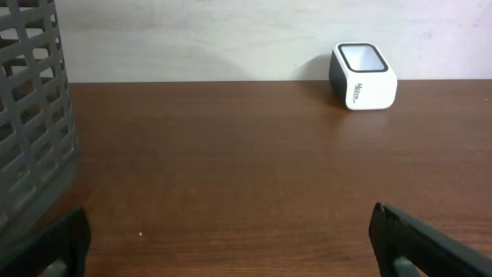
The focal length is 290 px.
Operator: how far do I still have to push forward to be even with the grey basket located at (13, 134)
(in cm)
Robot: Estimated 13.6 centimetres.
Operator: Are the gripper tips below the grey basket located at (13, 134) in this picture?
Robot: Yes.
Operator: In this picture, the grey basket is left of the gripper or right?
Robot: left
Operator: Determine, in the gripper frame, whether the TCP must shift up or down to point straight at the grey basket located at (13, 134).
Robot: Move down.
